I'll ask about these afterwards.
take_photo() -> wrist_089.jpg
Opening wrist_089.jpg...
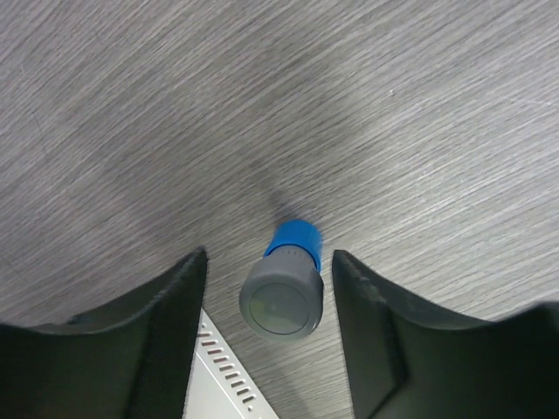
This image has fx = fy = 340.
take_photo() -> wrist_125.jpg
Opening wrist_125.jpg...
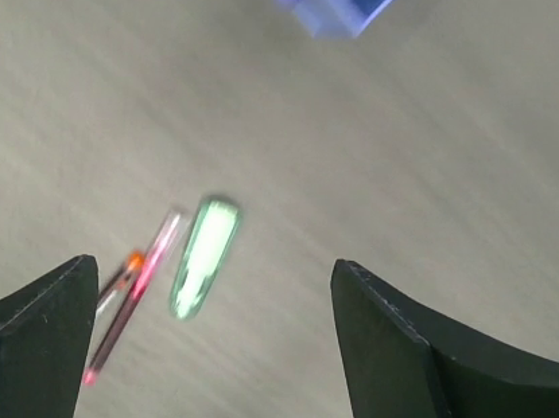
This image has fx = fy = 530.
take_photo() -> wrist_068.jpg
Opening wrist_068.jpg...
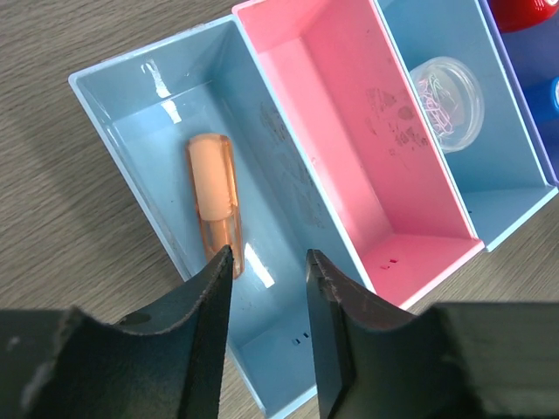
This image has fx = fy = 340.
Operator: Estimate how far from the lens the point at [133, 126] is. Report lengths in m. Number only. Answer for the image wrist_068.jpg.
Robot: 0.198
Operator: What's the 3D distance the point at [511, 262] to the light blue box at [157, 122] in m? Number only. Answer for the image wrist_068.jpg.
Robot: 0.318
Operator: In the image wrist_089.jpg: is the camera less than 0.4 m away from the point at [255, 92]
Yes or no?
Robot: Yes.
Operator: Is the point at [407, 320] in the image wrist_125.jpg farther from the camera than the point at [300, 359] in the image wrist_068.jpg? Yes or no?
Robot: No.
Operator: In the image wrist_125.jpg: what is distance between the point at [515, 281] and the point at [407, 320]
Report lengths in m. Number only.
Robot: 0.340
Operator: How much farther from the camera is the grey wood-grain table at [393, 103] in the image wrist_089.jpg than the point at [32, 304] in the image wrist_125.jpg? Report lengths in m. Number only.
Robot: 0.062
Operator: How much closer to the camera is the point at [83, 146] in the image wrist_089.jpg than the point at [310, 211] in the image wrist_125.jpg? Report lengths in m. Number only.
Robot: 0.168
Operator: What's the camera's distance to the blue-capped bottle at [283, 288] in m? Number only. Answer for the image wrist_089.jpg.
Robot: 0.125
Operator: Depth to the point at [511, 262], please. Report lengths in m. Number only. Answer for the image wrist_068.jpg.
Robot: 0.309
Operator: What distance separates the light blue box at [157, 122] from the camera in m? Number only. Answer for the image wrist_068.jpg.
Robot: 0.203
